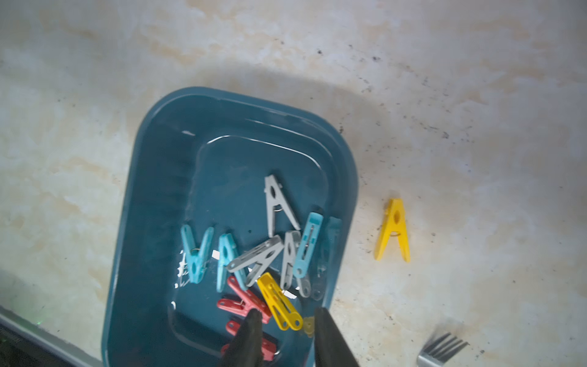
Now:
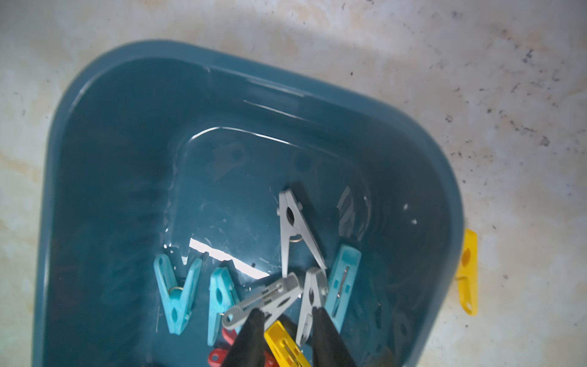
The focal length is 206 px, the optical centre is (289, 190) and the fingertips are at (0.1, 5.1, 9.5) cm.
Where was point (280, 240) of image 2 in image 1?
[266, 210]
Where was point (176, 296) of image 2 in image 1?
[195, 254]
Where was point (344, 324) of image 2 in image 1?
[310, 263]
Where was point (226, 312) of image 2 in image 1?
[230, 262]
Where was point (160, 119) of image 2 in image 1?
[189, 130]
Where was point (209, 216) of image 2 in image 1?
[218, 196]
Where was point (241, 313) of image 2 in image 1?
[240, 261]
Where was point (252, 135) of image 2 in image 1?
[247, 139]
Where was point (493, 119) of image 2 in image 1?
[408, 122]
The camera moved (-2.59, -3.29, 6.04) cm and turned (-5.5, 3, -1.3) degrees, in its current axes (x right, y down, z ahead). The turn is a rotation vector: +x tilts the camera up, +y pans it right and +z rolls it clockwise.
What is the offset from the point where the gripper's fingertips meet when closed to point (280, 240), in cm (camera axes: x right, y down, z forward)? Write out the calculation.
Same point in image 1: (266, 210)
Lens distortion: small
Corrected for the turn = (266, 210) rotated by (5.5, -3, 1.3) degrees = (255, 190)
Disparity in y = 190 - 240 = -50 px
Pixels from centre = 190 - 190 = 0 px
Depth = (focal length × move down - pixels from centre × move ahead) / disparity = (206 × (-3.29) - 0 × 6.04) / (-50) = (-677.74 - 0) / (-50) = -677.74 / (-50) = 13.6 cm
Right of the camera ≈ -0.6 cm
Down from the camera ≈ 3.1 cm
From the fingertips = (right, down, depth) - fingertips = (-0.6, 3.1, 13.6) - (0.1, 5.1, 9.5) = (-0.7, -2.0, 4.1) cm
Between the fingers? no
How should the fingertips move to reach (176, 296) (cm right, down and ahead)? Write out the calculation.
Same point in image 1: (195, 254)
Lens distortion: small
Corrected for the turn = (195, 254) rotated by (5.5, -3, 1.3) degrees = (183, 232)
Disparity in y = 232 - 296 = -64 px
Pixels from centre = 232 - 190 = 42 px
Depth = (focal length × move down - pixels from centre × move ahead) / disparity = (206 × (-3.29) - 42 × 6.04) / (-64) = (-677.74 - 253.68) / (-64) = -931.42 / (-64) = 14.6 cm
Right of the camera ≈ -8.0 cm
Down from the camera ≈ 7.0 cm
From the fingertips = (right, down, depth) - fingertips = (-8.0, 7.0, 14.6) - (0.1, 5.1, 9.5) = (-8.1, 1.9, 5.1) cm
Between the fingers? no
